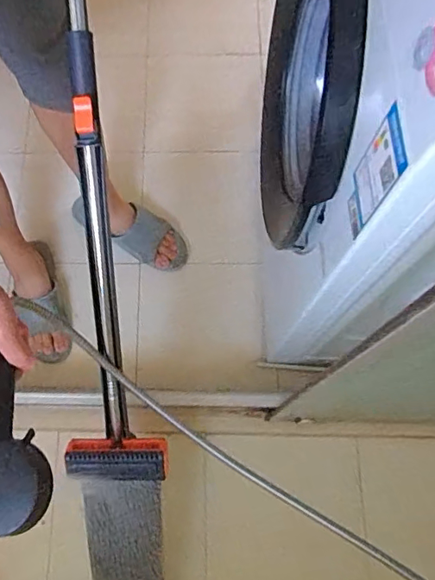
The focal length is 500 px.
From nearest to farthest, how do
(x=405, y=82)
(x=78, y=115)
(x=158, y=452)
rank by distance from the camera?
(x=405, y=82), (x=78, y=115), (x=158, y=452)

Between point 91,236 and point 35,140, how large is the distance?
0.672 metres

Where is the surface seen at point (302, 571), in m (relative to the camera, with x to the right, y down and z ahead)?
(0.156, 0.533, 0.935)

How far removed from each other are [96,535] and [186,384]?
367 mm

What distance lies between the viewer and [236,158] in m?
1.296

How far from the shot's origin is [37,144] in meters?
1.166

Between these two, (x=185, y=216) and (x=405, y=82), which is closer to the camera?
(x=405, y=82)

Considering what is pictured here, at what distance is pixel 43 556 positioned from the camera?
0.889 meters

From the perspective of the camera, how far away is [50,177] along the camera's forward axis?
3.756ft

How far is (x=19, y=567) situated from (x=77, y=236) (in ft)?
2.314

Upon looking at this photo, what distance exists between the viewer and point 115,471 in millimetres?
693

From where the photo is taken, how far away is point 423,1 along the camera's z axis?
0.419 m

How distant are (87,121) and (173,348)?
593mm

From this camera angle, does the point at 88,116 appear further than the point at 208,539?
No

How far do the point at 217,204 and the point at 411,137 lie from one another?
0.829 metres

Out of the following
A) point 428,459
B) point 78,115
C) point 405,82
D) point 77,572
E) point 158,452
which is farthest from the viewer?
point 428,459

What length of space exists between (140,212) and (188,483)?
59.8 centimetres

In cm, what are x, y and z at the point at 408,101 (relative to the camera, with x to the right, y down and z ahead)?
(15.0, -15.0, 43.3)

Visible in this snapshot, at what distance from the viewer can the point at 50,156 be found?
113.8cm

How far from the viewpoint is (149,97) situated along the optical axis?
52.68 inches

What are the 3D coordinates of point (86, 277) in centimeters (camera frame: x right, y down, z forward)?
(-30.8, -2.8, 113.1)

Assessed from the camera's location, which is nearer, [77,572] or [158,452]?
[158,452]

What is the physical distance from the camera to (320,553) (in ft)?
3.089
